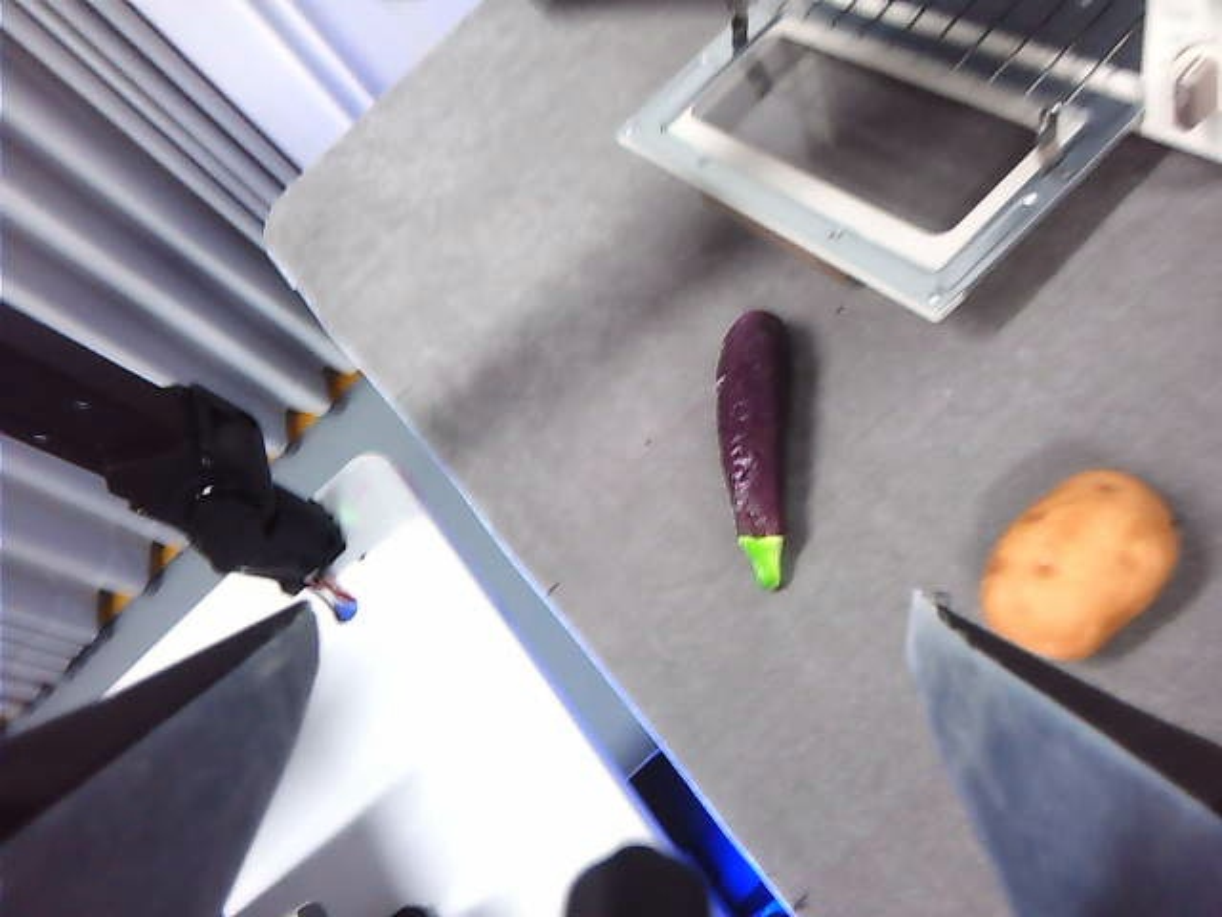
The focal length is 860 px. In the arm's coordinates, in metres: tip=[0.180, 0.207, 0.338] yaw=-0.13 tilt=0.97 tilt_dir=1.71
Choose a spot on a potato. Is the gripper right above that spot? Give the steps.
Potato: pixel (1083, 562)
Spot straight below the gripper: (871, 861)
Gap right in the image ≈ 0.108 m
Gap up in the image ≈ 0.102 m
Image right, in the arm's axes = (cos(yaw), sin(yaw)) = (cos(-0.13), sin(-0.13)) = (0.992, -0.130)
Image up, in the arm's axes = (-sin(yaw), cos(yaw)) = (0.130, 0.992)
Move = gap right * image right + gap up * image up = 0.108 * (0.992, -0.130) + 0.102 * (0.130, 0.992) = (0.120, 0.087) m
Goal = tip + move = (0.180, 0.207) + (0.120, 0.087) = (0.300, 0.294) m
Length of the move = sqrt(0.120^2 + 0.087^2) = 0.148 m
Lined up (within 0.02 m)? 0.148 >= 0.02, so no
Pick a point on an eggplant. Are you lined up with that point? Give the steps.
Eggplant: pixel (753, 367)
Spot straight below the gripper: (871, 861)
Gap right in the image ≈ -0.025 m
Gap up in the image ≈ 0.251 m
Image right, in the arm's axes = (cos(yaw), sin(yaw)) = (cos(-0.13), sin(-0.13)) = (0.992, -0.130)
Image up, in the arm's axes = (-sin(yaw), cos(yaw)) = (0.130, 0.992)
Move = gap right * image right + gap up * image up = -0.025 * (0.992, -0.130) + 0.251 * (0.130, 0.992) = (0.008, 0.252) m
Goal = tip + move = (0.180, 0.207) + (0.008, 0.252) = (0.188, 0.459) m
Length of the move = sqrt(0.008^2 + 0.252^2) = 0.252 m
Lined up (within 0.02 m)? 0.252 >= 0.02, so no
